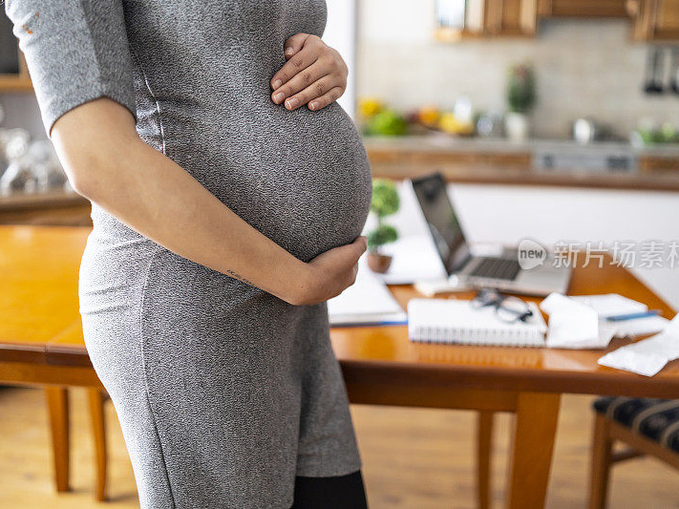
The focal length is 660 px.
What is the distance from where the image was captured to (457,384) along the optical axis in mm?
1089

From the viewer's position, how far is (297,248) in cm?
77

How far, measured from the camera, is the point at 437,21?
5.08 meters

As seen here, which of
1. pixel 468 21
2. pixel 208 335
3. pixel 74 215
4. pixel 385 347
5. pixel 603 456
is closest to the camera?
pixel 208 335

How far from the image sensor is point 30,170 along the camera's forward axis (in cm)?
285

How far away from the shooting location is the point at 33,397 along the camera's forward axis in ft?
8.41

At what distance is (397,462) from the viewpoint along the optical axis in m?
2.13

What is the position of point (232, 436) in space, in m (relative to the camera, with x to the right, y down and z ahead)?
(-0.12, 0.21, 0.76)

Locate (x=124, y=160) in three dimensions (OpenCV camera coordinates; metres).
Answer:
(-0.19, -0.08, 0.60)

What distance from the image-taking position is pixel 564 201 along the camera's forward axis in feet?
8.09

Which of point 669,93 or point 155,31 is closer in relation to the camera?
point 155,31

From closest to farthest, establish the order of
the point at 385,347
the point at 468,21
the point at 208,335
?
the point at 208,335 → the point at 385,347 → the point at 468,21

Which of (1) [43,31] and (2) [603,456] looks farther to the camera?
(2) [603,456]

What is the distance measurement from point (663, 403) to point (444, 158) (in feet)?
11.3

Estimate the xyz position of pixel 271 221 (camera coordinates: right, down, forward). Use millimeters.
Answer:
(-76, -37, 742)

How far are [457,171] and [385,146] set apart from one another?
7.32 ft

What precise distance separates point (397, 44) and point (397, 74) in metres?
0.24

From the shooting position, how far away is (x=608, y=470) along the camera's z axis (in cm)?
161

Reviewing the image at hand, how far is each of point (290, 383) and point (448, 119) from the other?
448 centimetres

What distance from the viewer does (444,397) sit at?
3.70 ft

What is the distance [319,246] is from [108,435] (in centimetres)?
180

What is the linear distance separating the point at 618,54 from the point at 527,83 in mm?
801

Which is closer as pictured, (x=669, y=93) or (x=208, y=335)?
(x=208, y=335)
